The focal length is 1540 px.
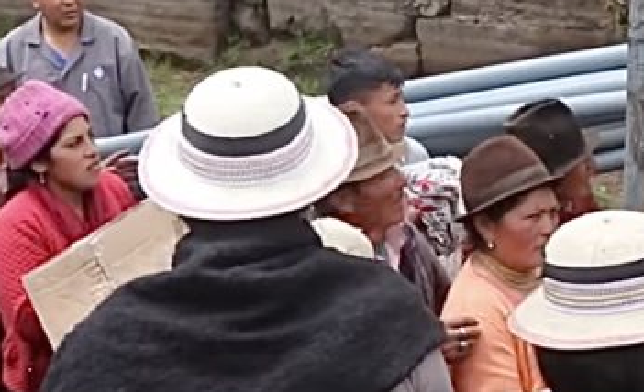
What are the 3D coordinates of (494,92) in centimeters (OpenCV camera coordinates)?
(77, -46, 679)

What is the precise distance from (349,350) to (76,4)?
321 cm

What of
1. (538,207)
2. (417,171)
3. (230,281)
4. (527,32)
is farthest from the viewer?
(527,32)

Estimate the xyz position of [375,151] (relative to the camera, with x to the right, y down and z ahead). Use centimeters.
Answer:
(12, -10, 350)

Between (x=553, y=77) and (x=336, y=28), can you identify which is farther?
(x=336, y=28)

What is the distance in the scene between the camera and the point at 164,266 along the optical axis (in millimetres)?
3704

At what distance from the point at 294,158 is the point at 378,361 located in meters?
0.33

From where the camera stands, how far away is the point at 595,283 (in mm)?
2142

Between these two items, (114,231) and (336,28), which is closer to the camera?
(114,231)

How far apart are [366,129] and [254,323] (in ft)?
5.05

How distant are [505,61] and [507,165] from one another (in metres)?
5.52

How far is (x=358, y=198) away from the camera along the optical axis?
347 cm

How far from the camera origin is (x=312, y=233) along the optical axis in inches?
90.7

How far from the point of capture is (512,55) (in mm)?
8737

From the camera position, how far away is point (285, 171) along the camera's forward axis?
2.27 metres

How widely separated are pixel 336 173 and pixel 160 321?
34 cm

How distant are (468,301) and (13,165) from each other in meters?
1.34

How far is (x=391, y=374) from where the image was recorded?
7.29 feet

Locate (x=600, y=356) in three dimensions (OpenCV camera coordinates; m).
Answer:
(0.38, 0.22, 2.07)

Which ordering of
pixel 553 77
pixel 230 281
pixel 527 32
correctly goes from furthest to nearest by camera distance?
1. pixel 527 32
2. pixel 553 77
3. pixel 230 281

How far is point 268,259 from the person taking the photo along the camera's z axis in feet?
7.26

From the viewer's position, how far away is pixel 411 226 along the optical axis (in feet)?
12.6

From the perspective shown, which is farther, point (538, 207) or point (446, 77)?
point (446, 77)
